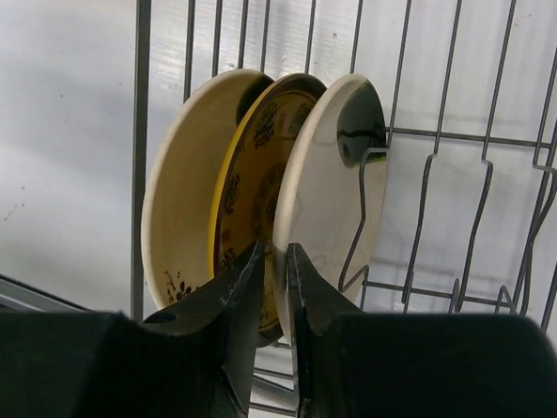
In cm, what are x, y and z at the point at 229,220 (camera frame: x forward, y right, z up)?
(16.2, -2.1, -0.5)

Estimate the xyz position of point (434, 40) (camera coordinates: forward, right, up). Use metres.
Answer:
(0.244, 0.106, 0.114)

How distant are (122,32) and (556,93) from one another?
0.315 m

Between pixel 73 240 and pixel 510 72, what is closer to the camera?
pixel 510 72

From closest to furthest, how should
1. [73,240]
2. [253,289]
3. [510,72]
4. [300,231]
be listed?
[253,289]
[300,231]
[510,72]
[73,240]

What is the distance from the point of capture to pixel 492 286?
0.264m

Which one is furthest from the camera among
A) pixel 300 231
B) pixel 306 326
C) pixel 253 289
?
pixel 300 231

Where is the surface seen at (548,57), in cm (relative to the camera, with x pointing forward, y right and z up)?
(23.2, 17.6, 9.9)

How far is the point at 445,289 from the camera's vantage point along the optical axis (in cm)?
27.1

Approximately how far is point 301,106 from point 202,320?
0.473 ft

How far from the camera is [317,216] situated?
0.167m

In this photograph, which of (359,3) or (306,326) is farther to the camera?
(359,3)

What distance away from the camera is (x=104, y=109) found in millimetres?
300

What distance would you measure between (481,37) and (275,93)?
6.36 inches

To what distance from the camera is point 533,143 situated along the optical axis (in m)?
0.242

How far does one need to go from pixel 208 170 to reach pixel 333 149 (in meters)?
0.059

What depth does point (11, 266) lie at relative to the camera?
1.135ft

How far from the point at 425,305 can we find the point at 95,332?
277 millimetres

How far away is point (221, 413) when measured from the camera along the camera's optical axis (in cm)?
8.4

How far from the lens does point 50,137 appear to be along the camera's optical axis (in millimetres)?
314

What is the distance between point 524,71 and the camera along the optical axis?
23.6 centimetres

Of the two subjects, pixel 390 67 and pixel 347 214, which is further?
pixel 390 67

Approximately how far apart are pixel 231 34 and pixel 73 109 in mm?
147
